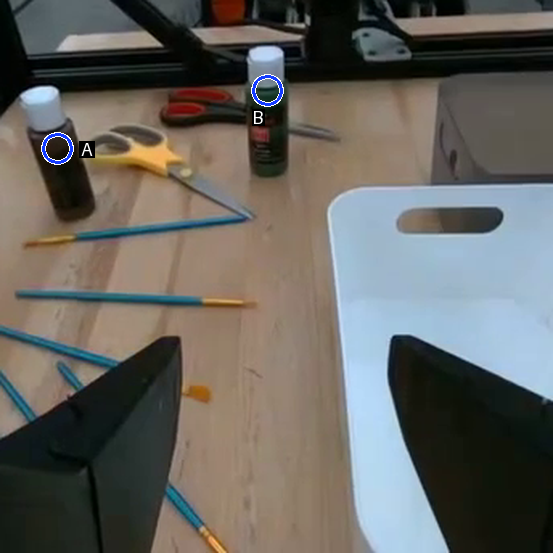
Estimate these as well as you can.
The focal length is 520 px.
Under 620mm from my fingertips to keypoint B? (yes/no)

Yes.

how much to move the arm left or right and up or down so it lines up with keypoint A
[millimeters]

Left: 138mm and up: 4mm.

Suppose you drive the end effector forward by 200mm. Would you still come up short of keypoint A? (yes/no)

Yes.

